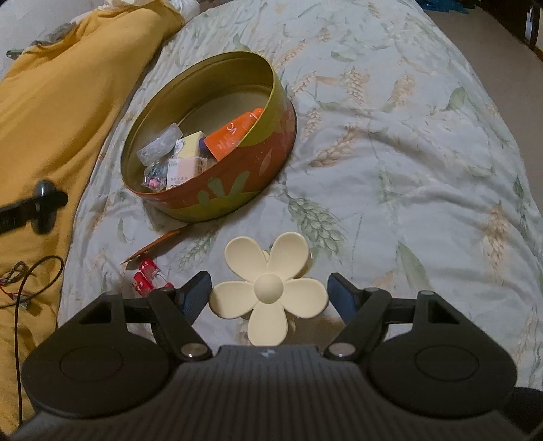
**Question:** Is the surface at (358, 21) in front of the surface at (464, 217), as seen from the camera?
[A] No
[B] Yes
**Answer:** A

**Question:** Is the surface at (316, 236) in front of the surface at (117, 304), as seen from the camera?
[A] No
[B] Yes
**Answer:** A

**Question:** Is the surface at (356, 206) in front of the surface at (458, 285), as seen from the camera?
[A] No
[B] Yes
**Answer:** A

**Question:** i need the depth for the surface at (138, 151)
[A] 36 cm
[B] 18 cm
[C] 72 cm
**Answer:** A

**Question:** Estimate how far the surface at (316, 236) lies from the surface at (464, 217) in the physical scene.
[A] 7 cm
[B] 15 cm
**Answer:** B

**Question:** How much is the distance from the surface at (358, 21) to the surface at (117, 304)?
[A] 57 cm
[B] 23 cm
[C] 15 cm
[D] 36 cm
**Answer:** A

